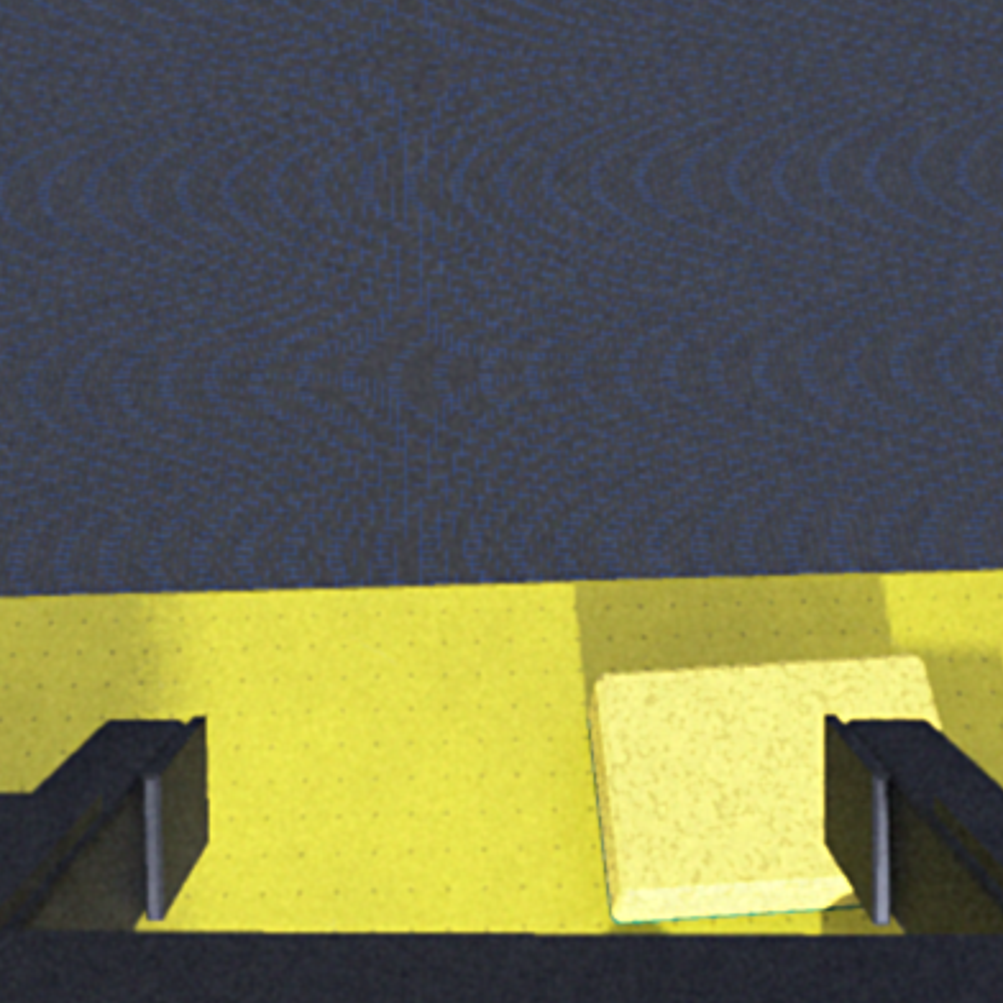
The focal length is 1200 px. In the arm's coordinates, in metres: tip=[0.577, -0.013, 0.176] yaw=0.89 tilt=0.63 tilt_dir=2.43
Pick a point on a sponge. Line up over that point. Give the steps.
Sponge: pixel (730, 781)
Where the gripper would land if it went straight down: (499, 990)
Gap right in the image ≈ 0.062 m
Gap up in the image ≈ 0.048 m
Image right, in the arm's axes = (cos(yaw), sin(yaw)) = (cos(0.89), sin(0.89)) = (0.629, 0.777)
Image up, in the arm's axes = (-sin(yaw), cos(yaw)) = (-0.777, 0.629)
Move = gap right × image right + gap up × image up = 0.062 × (0.629, 0.777) + 0.048 × (-0.777, 0.629) = (0.002, 0.078) m
Target = tip + move = (0.577, -0.013) + (0.002, 0.078) = (0.579, 0.065) m
Length of the move = √(0.002² + 0.078²) = 0.078 m
Lined up before the move (within 0.02 m)? 0.078 ≥ 0.02, so no
